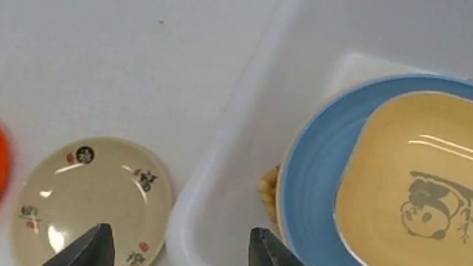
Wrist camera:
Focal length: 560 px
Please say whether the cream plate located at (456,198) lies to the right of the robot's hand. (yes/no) Yes
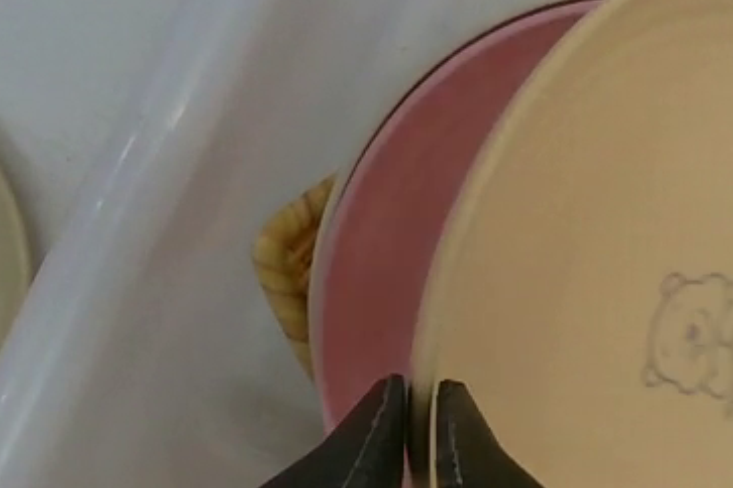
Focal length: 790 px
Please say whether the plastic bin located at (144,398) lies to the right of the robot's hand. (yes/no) No
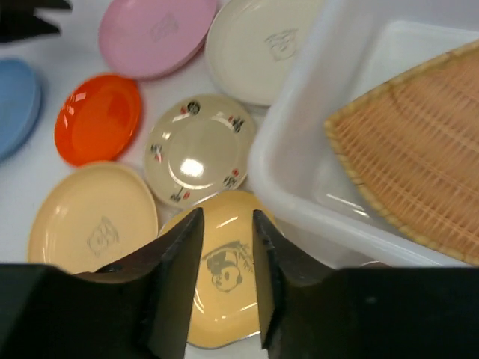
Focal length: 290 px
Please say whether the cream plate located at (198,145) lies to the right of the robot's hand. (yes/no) No
